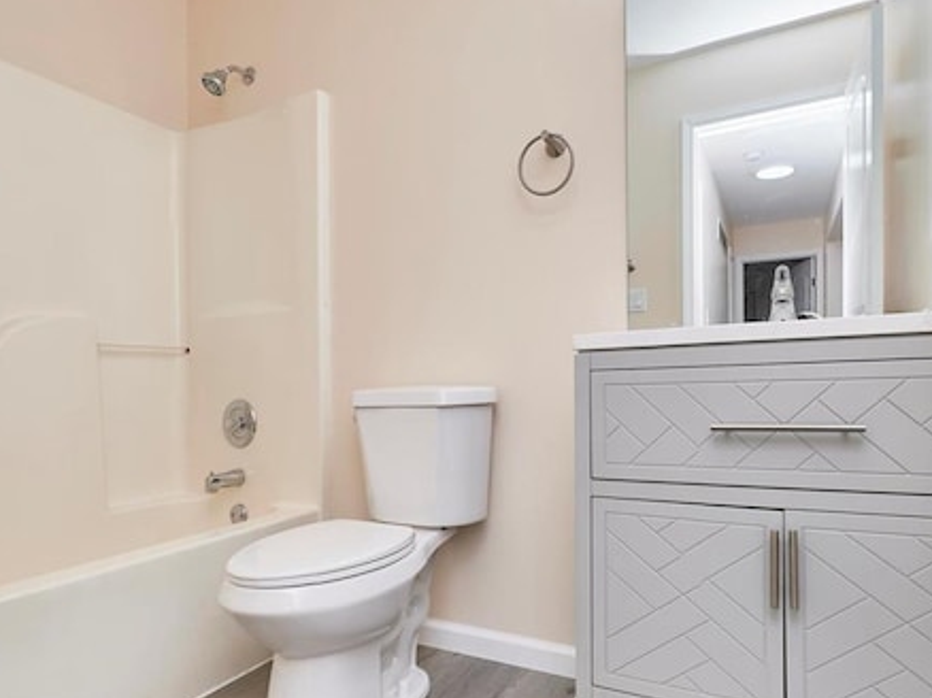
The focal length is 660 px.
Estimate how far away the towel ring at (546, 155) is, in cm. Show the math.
Endpoints: (545, 129), (545, 198)
Real size ≈ 19.0 cm
Apparent size = 198 − 129 = 69 px
Depth = focal length × real size / apparent size = 660 × 19.0 / 69 = 181.7 cm
